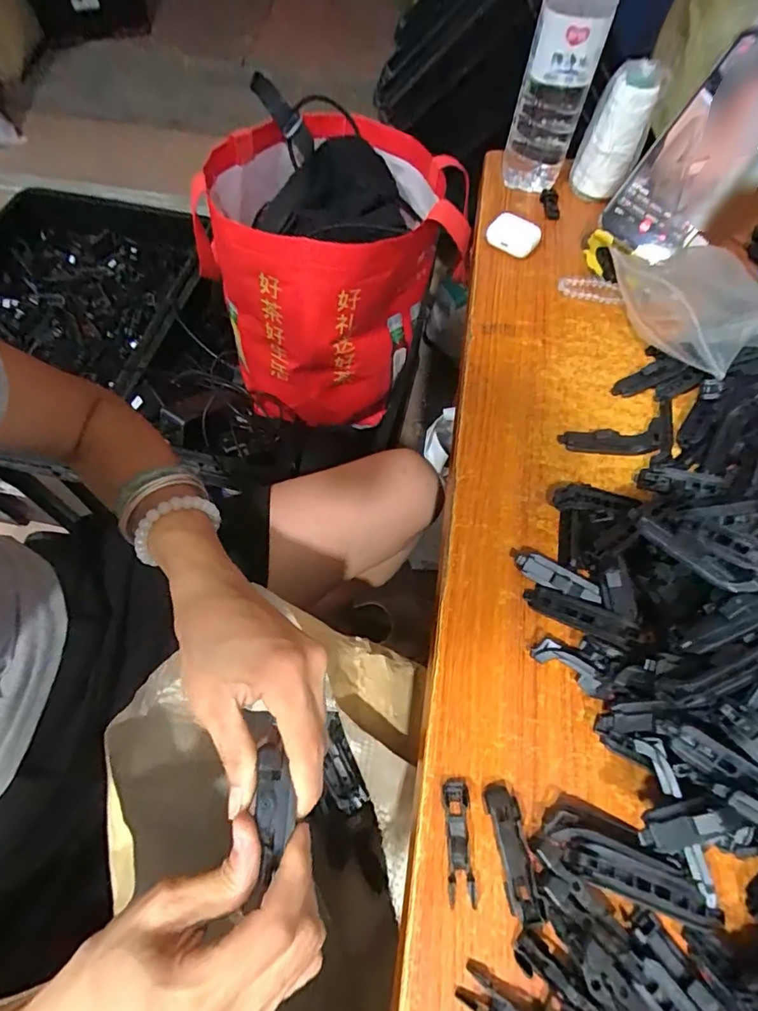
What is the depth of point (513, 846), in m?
0.26
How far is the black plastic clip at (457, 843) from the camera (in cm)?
26.7
